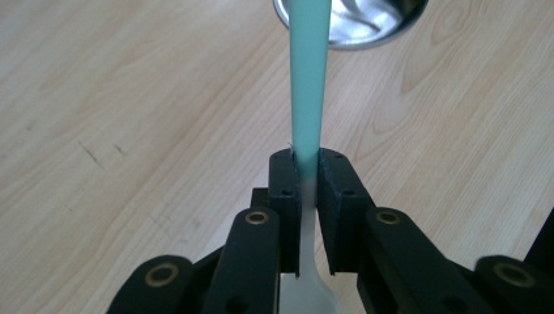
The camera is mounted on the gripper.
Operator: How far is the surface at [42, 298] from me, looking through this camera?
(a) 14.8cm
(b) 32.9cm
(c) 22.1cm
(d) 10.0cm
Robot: (c) 22.1cm
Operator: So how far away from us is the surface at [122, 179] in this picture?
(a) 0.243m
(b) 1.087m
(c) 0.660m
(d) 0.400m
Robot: (a) 0.243m
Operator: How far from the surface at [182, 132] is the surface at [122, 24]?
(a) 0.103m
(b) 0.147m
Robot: (b) 0.147m
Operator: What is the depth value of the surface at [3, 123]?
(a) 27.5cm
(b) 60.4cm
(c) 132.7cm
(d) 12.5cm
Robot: (a) 27.5cm
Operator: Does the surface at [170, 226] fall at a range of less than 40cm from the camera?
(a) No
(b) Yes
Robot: (b) Yes
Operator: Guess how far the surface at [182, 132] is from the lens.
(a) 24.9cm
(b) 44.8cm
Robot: (a) 24.9cm
